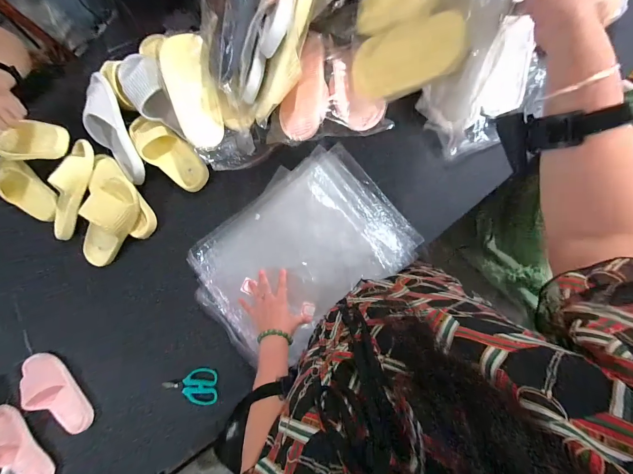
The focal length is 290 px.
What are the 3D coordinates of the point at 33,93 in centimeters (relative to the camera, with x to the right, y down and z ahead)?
(-89.1, -45.2, 90.4)

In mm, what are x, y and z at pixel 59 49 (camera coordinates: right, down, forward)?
(-1004, -733, 1119)

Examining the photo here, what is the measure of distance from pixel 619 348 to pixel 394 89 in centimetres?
47.5

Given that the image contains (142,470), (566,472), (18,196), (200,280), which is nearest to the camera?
(566,472)

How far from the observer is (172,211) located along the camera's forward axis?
749 mm

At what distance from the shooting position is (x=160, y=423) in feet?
3.826

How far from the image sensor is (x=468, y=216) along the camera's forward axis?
99.9 centimetres

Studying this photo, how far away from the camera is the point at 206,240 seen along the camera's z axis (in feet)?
2.279

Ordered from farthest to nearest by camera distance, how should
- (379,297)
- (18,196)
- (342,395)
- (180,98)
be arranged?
(18,196)
(180,98)
(379,297)
(342,395)

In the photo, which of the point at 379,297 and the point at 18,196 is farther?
the point at 18,196

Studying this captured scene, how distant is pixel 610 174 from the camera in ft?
0.938

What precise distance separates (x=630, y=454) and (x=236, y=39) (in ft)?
2.181

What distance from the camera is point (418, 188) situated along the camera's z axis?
2.217ft

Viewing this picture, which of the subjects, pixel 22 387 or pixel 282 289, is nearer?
pixel 282 289

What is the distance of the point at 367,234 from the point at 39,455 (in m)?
1.112

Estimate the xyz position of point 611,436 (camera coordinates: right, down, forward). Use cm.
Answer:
(15.7, 10.6, 15.3)

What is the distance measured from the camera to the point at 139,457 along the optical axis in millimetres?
1100

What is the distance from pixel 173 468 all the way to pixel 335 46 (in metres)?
1.671

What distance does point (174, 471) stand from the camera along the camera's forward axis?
1.254 meters

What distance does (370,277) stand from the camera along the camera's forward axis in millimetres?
625

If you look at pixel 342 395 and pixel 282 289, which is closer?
pixel 342 395

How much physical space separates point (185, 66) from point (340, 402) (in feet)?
2.225

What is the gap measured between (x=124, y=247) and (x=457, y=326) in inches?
31.78
